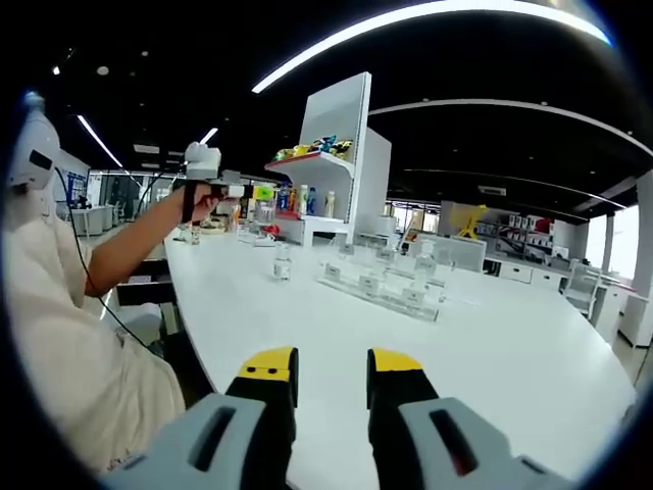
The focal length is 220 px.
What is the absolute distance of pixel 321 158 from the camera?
1162 mm

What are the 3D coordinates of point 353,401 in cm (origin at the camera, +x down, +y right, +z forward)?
(16.1, 1.9, 17.9)

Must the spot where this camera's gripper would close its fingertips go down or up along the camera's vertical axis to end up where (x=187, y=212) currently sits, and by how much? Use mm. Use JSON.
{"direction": "up", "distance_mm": 118}

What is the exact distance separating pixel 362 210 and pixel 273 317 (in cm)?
314.8

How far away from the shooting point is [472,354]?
260 millimetres

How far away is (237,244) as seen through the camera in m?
0.962

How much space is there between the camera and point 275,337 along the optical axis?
11.23 inches

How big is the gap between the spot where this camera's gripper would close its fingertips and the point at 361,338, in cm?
20.9

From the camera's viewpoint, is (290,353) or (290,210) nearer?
(290,353)

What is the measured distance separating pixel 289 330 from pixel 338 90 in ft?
5.851

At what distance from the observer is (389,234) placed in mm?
2928

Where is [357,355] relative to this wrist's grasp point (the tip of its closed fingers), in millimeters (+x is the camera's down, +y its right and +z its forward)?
(95, 20, 138)

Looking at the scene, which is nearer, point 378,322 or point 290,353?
point 290,353

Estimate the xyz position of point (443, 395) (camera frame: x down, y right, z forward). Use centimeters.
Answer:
(17.3, 12.5, 18.1)

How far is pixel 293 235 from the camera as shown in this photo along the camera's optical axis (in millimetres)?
1193

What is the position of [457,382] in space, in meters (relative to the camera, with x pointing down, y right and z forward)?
(0.174, 0.156, 0.200)

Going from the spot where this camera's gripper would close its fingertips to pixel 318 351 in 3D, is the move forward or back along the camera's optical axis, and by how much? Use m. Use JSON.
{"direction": "forward", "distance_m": 0.139}

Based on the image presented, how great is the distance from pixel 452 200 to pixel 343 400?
6.270 m

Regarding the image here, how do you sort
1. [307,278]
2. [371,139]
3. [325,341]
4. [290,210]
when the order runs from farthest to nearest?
[371,139] → [290,210] → [307,278] → [325,341]

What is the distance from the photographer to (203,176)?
1.080 ft

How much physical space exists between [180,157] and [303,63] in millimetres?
5273

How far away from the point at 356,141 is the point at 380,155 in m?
2.496

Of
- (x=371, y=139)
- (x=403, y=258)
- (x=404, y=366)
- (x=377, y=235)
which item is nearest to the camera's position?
(x=404, y=366)

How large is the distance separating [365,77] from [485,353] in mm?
1728

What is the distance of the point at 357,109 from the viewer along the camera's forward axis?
128.3 cm

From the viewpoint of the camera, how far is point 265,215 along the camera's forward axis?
1.420ft

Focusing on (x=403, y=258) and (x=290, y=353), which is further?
(x=403, y=258)
